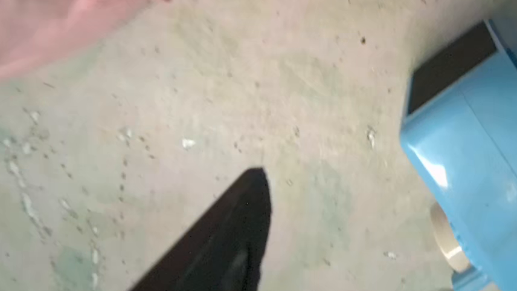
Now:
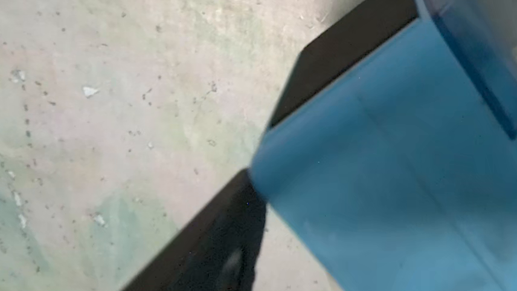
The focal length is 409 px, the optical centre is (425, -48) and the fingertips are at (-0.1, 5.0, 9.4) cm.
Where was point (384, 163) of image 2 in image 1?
[480, 141]
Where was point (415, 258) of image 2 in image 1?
[497, 202]
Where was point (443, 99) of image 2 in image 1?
[515, 102]
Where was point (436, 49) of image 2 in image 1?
[510, 71]
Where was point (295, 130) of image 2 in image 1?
[427, 116]
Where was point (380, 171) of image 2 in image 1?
[477, 146]
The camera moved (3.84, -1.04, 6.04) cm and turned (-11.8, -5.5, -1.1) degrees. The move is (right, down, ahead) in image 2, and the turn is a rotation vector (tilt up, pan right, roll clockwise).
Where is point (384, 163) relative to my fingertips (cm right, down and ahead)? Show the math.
Same point in image 1: (480, 141)
Lens distortion: small
With the camera's turn undone = (480, 141) rotated by (11.8, 5.5, 1.1) degrees = (513, 50)
Shift in x = 513 - 384 = 129 px
Pixels from centre = 513 - 425 = 88 px
Depth = (focal length × move right - pixels from centre × move ahead) / shift = (409 × 3.84 - 88 × 6.04) / 129 = (1570.56 - 531.52) / 129 = 1039.04 / 129 = 8.1 cm
Right of the camera ≈ -0.8 cm
Down from the camera ≈ 3.9 cm
Offset = (right, down, depth) - fingertips = (-0.8, 3.9, 8.1) - (-0.1, 5.0, 9.4) = (-0.7, -1.1, -1.3) cm
Between the fingers? maybe
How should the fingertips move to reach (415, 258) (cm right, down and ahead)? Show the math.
Same point in image 1: (497, 202)
Lens distortion: small
With the camera's turn undone = (497, 202) rotated by (11.8, 5.5, 1.1) degrees = (526, 103)
Shift in y = 103 - 258 = -155 px
Pixels from centre = 103 - (-48) = 151 px
Depth = (focal length × move down - pixels from centre × move ahead) / shift = (409 × (-1.04) - 151 × 6.04) / (-155) = (-425.36 - 912.04) / (-155) = -1337.4 / (-155) = 8.6 cm
Right of the camera ≈ -0.2 cm
Down from the camera ≈ 6.0 cm
Offset = (right, down, depth) - fingertips = (-0.2, 6.0, 8.6) - (-0.1, 5.0, 9.4) = (-0.1, 1.0, -0.8) cm
Between the fingers? yes
